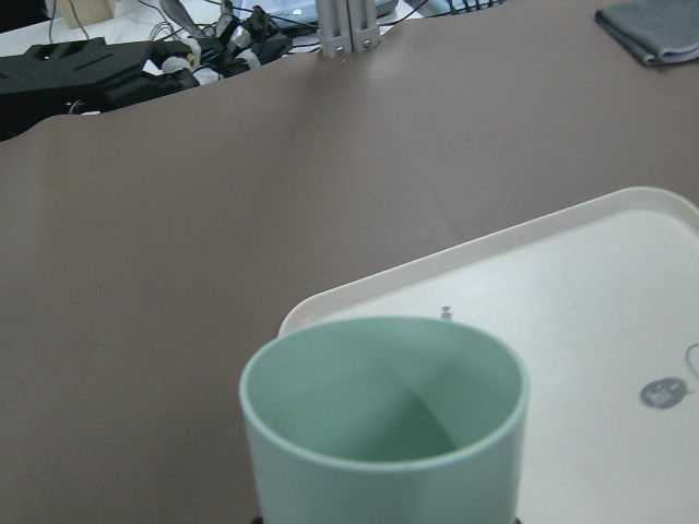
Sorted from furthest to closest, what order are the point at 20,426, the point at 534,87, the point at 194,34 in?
the point at 194,34 → the point at 534,87 → the point at 20,426

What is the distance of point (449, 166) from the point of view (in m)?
0.440

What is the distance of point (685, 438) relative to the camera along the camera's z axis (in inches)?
10.59

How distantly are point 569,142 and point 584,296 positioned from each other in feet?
0.550

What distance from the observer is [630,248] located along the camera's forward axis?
35.5 centimetres

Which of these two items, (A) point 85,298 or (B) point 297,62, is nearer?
(A) point 85,298

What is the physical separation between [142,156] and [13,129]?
237mm

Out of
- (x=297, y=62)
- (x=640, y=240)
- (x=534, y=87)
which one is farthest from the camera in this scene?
(x=297, y=62)

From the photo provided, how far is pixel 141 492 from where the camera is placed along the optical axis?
0.290m

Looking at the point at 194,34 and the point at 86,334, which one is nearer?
the point at 86,334

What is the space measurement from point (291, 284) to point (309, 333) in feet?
0.704

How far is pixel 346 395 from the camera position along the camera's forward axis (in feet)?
0.563

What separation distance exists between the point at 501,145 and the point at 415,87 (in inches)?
5.08

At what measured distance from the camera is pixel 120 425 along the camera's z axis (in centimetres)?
32.0

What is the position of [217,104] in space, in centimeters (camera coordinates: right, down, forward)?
(-14.5, -17.7, 56.0)

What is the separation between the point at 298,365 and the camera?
0.535 feet

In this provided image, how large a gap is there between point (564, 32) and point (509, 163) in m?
0.236

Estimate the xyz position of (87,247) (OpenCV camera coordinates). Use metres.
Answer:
(-0.225, -0.015, 0.435)

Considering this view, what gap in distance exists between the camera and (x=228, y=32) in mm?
804

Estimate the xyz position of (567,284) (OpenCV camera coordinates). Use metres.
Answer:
(0.147, 0.013, 0.343)

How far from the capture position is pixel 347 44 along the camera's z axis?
576 millimetres

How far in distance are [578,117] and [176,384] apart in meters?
0.406

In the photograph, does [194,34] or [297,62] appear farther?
[194,34]
